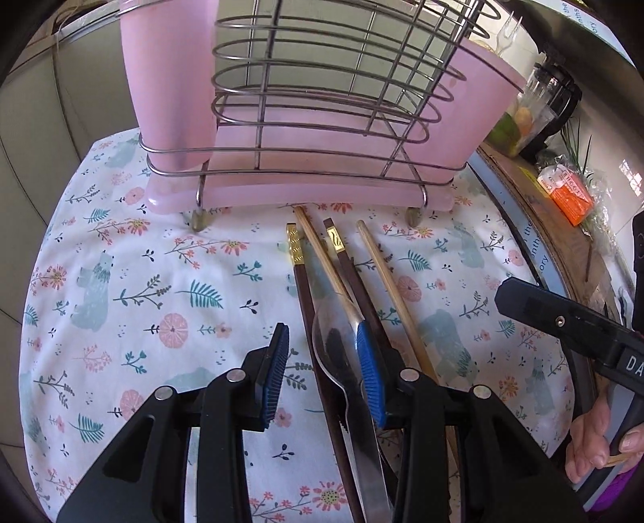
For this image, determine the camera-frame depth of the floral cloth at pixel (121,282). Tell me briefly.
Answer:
About 13.0 centimeters.
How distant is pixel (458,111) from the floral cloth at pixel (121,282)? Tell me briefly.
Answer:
They're about 26.6 centimeters apart.
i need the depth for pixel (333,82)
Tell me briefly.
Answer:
Approximately 73.6 centimeters.
